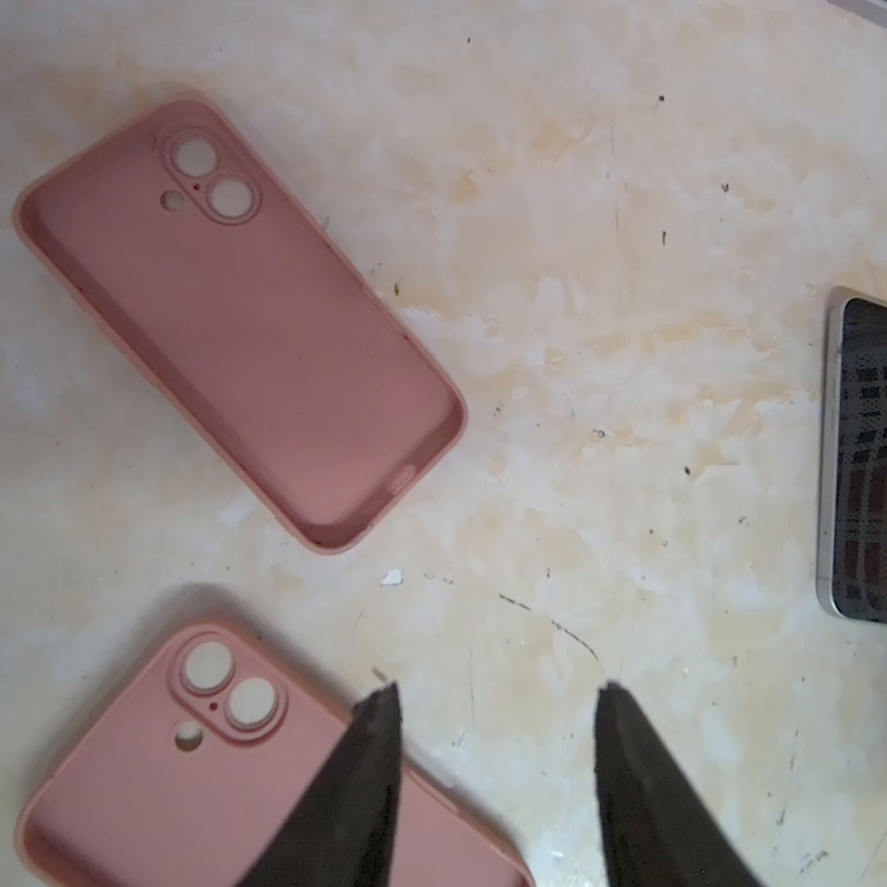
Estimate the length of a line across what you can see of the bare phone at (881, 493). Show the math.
Real span ≈ 14.5 cm
Opposite edges: (879, 623), (885, 305)
Span in the image = √((885 - 879)² + (623 - 305)²) = 318 px
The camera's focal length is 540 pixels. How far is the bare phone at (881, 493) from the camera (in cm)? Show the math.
Depth = focal length × real span / span in the image = 540 × 14.5 / 318 = 24.6 cm
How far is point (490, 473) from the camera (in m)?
0.213
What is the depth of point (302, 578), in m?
0.187
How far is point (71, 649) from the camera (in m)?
0.165
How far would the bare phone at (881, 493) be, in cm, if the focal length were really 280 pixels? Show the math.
Depth = focal length × real span / span in the image = 280 × 14.5 / 318 = 12.8 cm
